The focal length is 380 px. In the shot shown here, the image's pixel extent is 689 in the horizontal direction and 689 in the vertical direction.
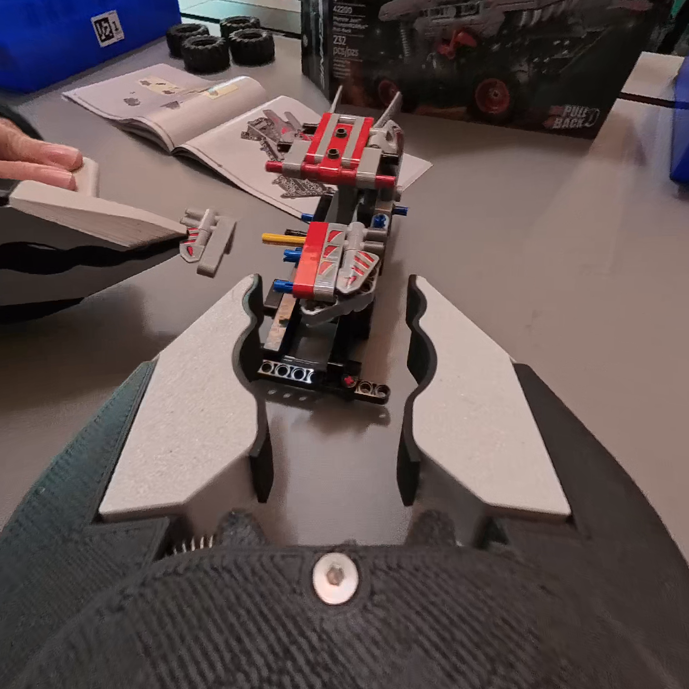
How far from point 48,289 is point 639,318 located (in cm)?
32.0

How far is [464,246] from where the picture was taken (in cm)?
26.1

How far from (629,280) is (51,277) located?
0.327m

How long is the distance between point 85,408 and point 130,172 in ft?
0.722

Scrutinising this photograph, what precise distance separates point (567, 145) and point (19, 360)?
1.469 ft

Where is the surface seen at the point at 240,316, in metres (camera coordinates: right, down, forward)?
(-0.029, -0.008, 0.105)

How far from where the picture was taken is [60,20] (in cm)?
38.3

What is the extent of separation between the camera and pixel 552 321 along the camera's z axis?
8.86 inches

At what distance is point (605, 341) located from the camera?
21.8 centimetres

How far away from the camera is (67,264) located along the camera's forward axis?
0.174 meters

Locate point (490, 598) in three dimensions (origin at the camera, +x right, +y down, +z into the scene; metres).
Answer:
(0.018, 0.031, 0.052)

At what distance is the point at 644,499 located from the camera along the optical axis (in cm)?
6.7

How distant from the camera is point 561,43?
29.6 centimetres

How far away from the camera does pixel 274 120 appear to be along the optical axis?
1.111ft

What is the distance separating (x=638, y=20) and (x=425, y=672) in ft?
1.378

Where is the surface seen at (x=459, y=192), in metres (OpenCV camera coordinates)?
(0.091, -0.123, 0.298)

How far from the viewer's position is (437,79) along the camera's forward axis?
342 millimetres

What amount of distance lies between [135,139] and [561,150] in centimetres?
39.2
